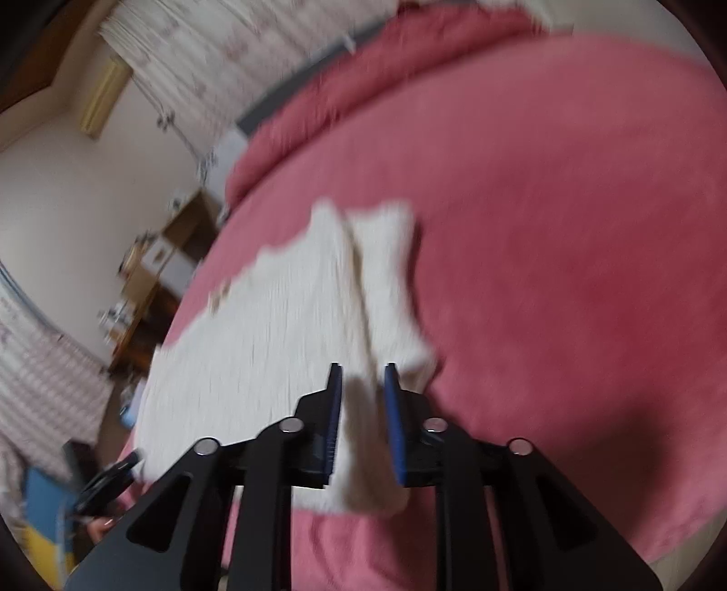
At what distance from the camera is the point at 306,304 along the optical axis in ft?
0.682

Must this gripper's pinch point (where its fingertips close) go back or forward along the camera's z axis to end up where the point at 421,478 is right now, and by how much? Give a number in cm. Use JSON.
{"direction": "back", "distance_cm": 6.4}

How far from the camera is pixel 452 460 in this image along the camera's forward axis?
0.204 feet

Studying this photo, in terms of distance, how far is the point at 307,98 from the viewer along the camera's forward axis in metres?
0.979

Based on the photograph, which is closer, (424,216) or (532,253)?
(532,253)

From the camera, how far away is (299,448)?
2.81 inches

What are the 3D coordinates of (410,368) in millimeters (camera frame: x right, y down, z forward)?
(22, 33, 136)

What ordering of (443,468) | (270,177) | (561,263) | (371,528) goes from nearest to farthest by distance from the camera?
1. (443,468)
2. (371,528)
3. (561,263)
4. (270,177)

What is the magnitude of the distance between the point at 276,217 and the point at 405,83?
2.459 feet

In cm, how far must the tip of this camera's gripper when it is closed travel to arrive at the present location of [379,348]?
2.4

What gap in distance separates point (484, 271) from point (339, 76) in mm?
1329

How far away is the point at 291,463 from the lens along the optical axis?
0.065 meters

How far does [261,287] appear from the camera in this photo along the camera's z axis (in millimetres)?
286

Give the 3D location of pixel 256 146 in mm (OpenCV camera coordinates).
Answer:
(-464, -673, 1001)

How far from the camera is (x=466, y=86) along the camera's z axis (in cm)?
40.0

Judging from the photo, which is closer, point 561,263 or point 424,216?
point 561,263

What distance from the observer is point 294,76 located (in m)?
1.270

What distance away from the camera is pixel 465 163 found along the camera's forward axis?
23.2 centimetres

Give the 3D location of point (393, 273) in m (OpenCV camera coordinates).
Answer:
(0.019, -0.019, 0.181)

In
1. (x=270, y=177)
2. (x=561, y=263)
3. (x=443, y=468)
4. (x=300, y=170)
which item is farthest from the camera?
(x=270, y=177)

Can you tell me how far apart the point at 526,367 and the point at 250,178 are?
124.1cm

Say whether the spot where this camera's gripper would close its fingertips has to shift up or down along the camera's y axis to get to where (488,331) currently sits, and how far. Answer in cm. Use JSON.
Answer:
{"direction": "up", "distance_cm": 2.2}

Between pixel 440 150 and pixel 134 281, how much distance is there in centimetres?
190.1

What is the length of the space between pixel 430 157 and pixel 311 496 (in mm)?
328

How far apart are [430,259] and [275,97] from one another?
1.844 meters

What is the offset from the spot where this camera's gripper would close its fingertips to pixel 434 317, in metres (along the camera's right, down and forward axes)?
(0.039, -0.028, 0.028)

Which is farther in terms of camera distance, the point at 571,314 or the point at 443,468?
the point at 571,314
